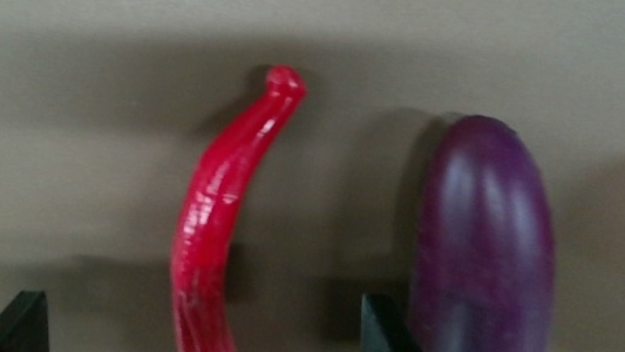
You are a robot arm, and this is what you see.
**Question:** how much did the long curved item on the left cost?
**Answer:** Can't tell its price from the photo.

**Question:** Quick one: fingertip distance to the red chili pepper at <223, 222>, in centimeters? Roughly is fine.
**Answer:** 3

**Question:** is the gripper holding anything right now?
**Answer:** No, the dark fingertips at the bottom edge aren't gripping anything.

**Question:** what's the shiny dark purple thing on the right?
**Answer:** Looks like an eggplant

